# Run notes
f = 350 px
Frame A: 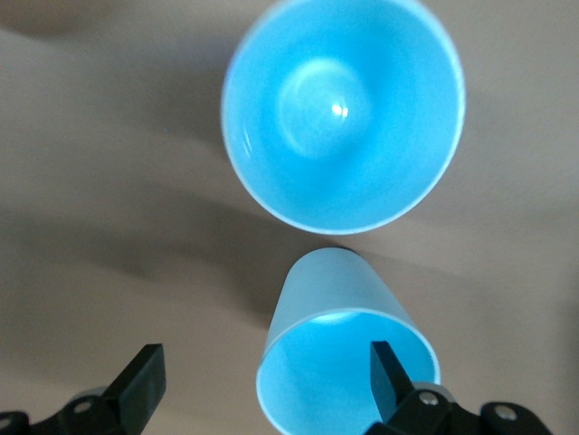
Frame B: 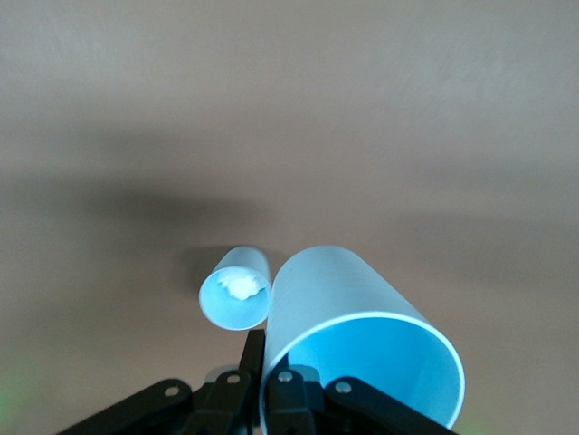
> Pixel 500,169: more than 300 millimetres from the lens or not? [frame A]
No
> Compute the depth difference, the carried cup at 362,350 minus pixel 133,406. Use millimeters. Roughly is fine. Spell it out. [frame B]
Ninety-one millimetres
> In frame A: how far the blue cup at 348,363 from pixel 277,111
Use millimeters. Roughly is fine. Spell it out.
One hundred forty-five millimetres
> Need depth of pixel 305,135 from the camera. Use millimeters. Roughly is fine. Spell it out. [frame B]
Three hundred ninety-seven millimetres
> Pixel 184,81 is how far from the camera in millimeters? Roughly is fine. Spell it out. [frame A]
One hundred eighty-four millimetres
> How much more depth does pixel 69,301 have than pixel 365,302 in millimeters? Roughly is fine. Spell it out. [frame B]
Three hundred thirty-eight millimetres
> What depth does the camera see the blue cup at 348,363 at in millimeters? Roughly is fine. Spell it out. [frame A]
One hundred ninety-eight millimetres
